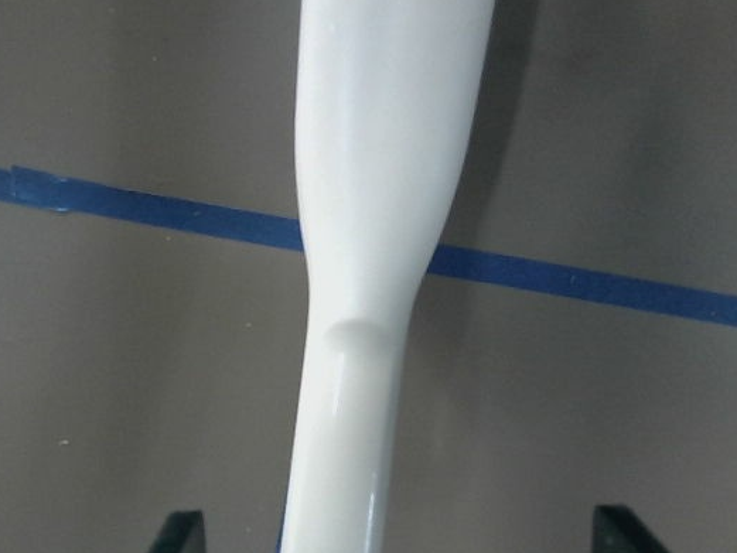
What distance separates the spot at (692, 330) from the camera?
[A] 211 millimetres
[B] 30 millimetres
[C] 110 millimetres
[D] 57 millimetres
A

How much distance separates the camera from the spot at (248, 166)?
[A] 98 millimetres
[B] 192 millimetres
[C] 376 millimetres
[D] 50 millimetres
B

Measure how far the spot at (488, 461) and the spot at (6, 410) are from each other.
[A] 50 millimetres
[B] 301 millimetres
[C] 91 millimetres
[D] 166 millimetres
D

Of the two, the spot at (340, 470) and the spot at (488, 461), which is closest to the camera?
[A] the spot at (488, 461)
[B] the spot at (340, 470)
B

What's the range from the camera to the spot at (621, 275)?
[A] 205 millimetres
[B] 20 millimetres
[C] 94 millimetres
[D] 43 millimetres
A

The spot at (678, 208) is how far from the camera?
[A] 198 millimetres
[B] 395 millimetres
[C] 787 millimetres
A

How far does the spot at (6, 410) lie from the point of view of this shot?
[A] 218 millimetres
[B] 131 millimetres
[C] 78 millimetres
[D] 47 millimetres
A

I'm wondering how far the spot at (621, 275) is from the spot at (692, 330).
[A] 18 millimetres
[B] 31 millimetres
B

